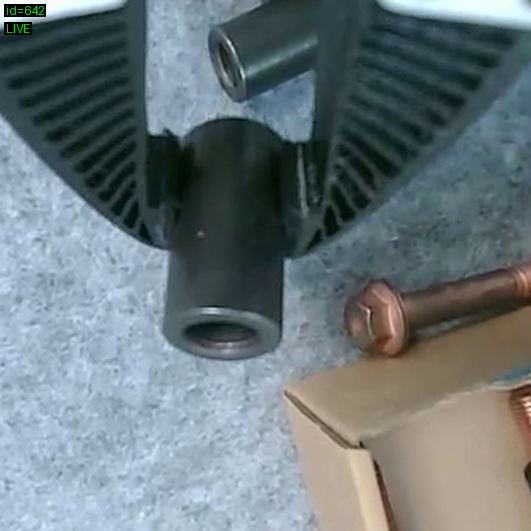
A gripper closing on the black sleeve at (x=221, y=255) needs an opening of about 0.018 m.
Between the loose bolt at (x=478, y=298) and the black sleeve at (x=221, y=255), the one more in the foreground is the black sleeve.
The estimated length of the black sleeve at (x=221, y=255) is 0.040 m.
